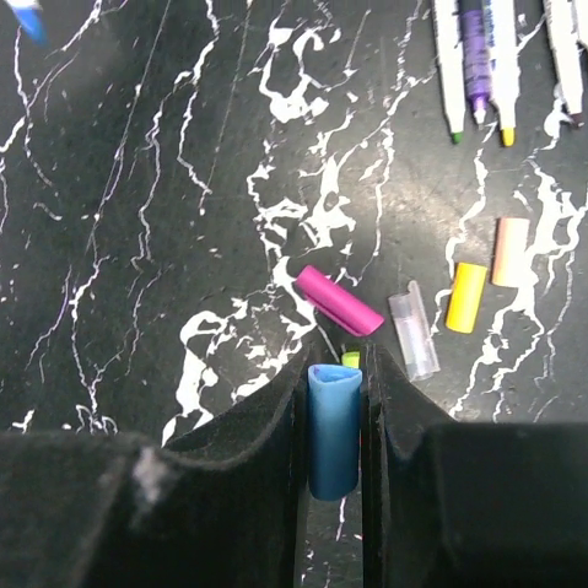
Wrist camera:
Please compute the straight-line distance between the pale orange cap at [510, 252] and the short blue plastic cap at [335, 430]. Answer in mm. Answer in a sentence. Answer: The actual distance between the pale orange cap at [510, 252] and the short blue plastic cap at [335, 430] is close to 134 mm.
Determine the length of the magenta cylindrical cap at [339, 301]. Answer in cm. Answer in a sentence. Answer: Tip to tip, the magenta cylindrical cap at [339, 301] measures about 4.1 cm.
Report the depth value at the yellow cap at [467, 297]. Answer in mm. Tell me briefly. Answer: The yellow cap at [467, 297] sits 216 mm from the camera.
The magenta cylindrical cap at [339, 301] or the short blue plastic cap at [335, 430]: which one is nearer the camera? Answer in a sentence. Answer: The nearer to the camera, of the magenta cylindrical cap at [339, 301] and the short blue plastic cap at [335, 430], is the short blue plastic cap.
